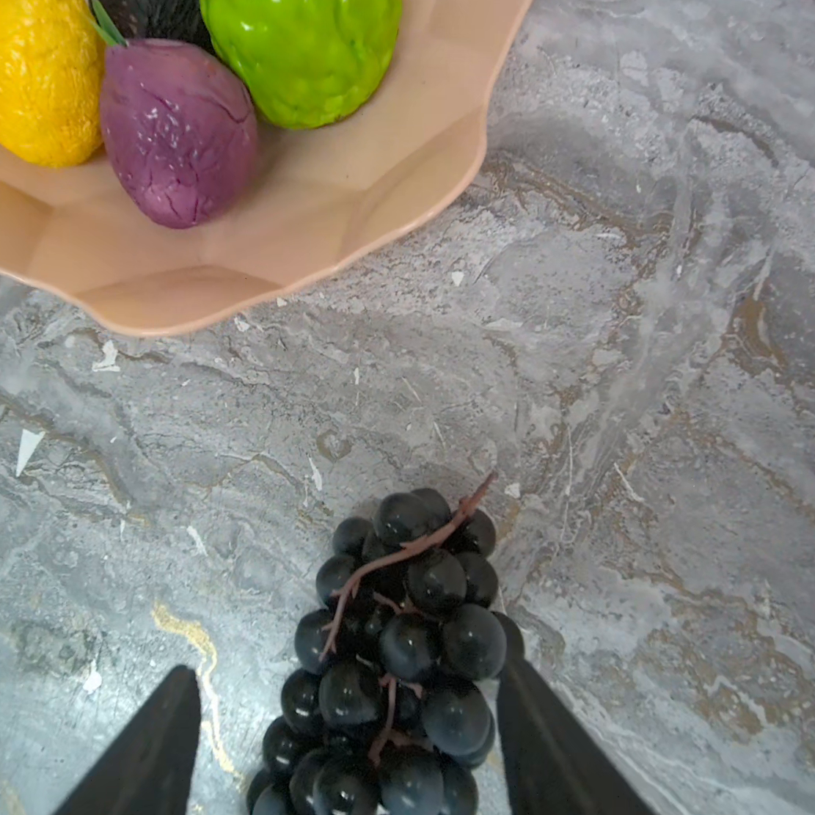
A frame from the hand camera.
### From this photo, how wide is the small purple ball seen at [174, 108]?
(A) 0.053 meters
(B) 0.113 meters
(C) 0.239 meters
A

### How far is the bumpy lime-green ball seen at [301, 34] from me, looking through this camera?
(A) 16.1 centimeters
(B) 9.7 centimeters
A

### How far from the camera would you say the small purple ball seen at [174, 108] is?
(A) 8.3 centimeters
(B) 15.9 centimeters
B

